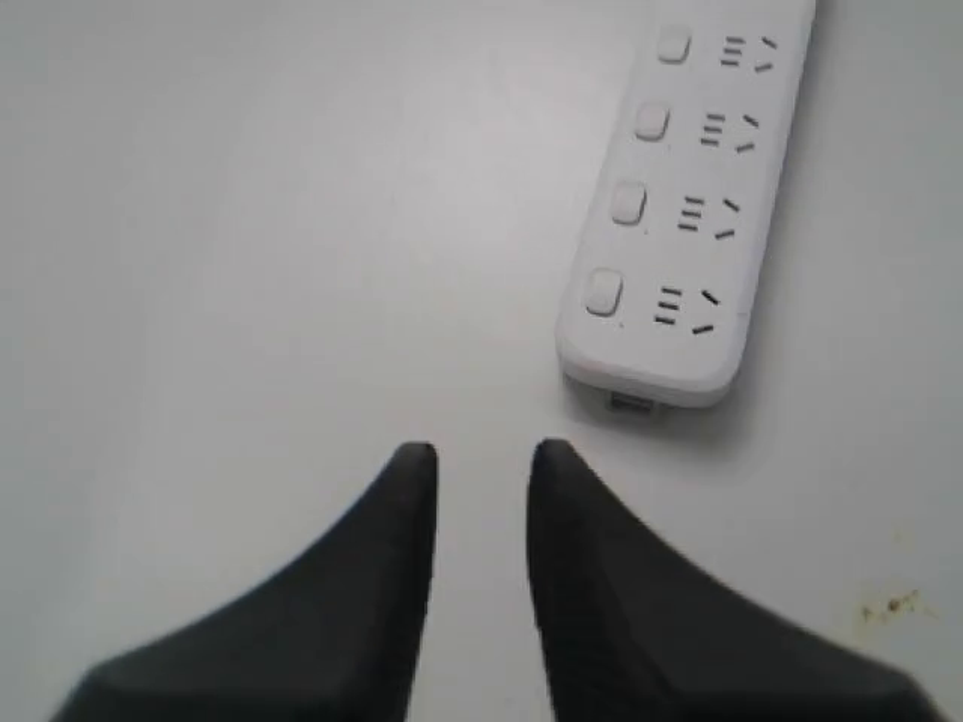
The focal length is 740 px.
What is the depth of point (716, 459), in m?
0.29
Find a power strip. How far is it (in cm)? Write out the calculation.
Location: (656, 304)
Edges: (600, 173), (771, 209)
Apparent size = sqrt((771 - 600)^2 + (209 - 173)^2) = 175 px
Physical size: about 7.0 cm
Distance from the camera = focal length * physical size / apparent size = 740 * 7.0 / 175 = 29.6 cm
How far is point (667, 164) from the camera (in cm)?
31.1
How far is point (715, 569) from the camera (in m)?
0.08
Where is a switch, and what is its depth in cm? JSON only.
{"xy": [604, 292], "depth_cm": 29.3}
